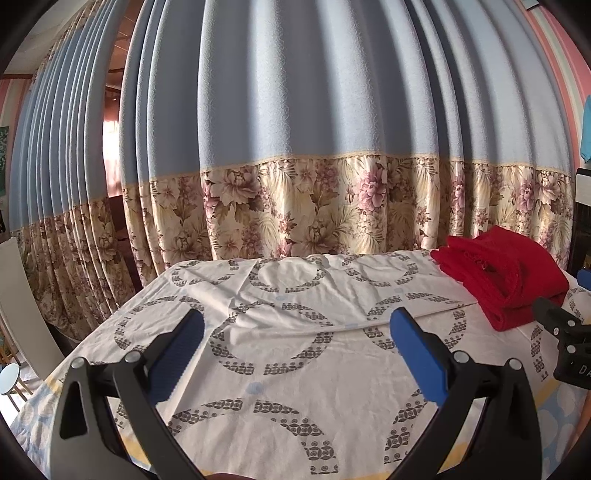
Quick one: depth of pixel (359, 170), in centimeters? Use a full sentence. The estimated depth of pixel (359, 170) from the camera is 59.0 cm.
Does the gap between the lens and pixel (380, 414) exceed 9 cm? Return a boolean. True
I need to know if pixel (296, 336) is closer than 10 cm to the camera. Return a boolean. False
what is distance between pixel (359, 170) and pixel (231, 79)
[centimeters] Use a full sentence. Measured in 3D, the distance from pixel (359, 170) to pixel (231, 79) is 50.2 cm.
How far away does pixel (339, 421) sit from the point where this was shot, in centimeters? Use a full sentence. The distance between the lens and pixel (339, 421) is 15.2 cm.
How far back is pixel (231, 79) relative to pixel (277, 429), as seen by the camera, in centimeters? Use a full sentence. The distance from the camera to pixel (231, 79) minus the distance to pixel (277, 429) comes out to 42.2 cm.
